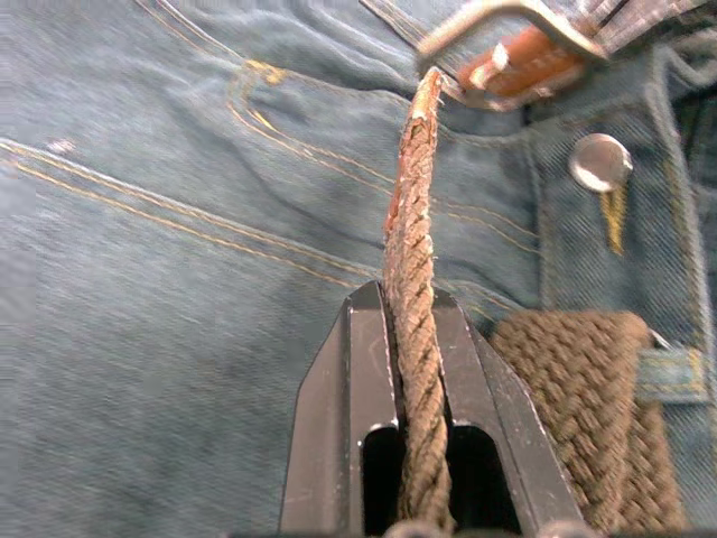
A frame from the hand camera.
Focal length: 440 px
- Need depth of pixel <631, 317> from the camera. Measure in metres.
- 0.112 m
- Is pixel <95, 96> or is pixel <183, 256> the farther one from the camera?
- pixel <95, 96>
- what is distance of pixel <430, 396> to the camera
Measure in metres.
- 0.061 m
